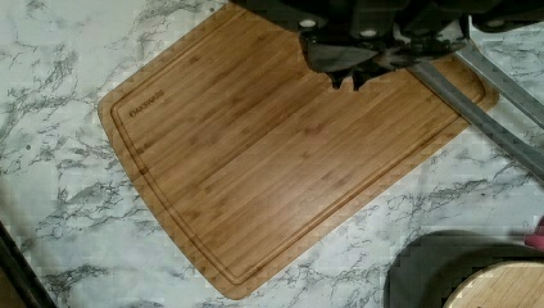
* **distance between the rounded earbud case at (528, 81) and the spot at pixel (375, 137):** Not found
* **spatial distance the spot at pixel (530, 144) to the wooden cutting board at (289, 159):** 0.285 m
